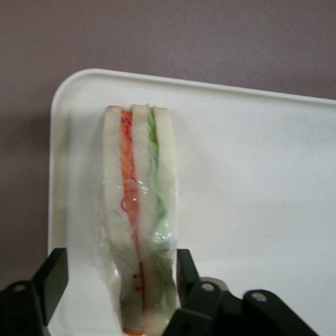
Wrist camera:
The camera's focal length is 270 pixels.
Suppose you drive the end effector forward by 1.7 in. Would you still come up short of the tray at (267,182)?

Yes.

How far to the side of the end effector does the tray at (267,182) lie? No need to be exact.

Right by 0.12 m.

